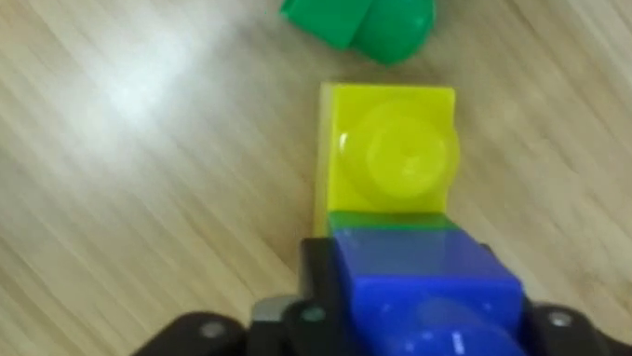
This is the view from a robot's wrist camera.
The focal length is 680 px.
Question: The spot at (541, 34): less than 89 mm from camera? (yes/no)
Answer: no

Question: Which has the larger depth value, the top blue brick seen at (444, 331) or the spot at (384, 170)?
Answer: the spot at (384, 170)

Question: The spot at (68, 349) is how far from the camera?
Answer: 242 mm

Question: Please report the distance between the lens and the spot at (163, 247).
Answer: 234 mm

